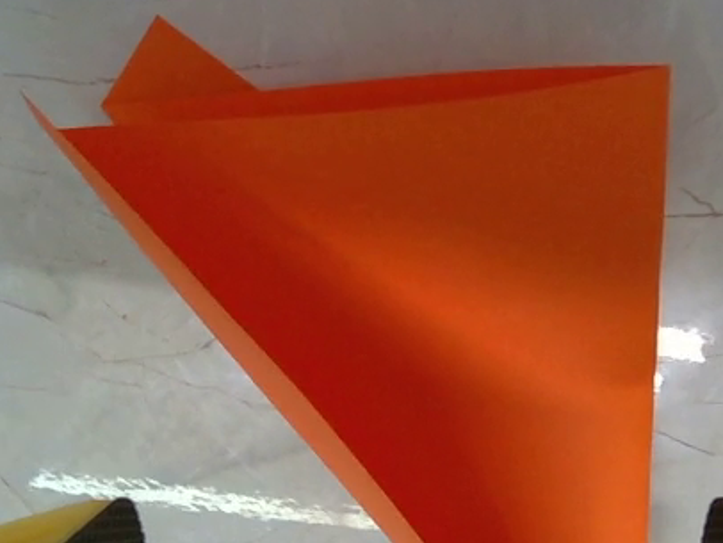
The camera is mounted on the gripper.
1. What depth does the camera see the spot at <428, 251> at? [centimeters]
10.6 cm.
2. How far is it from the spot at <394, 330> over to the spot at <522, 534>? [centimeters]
4.9 cm.
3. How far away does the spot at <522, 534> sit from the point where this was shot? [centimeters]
12.8 cm.
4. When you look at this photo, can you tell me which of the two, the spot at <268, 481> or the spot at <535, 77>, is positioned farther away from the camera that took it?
The spot at <268, 481>.
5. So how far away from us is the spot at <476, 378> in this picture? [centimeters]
11.5 cm.
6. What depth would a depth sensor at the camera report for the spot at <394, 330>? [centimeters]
11.2 cm.
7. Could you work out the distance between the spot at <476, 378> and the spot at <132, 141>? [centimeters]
6.5 cm.
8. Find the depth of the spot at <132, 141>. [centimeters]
10.7 cm.
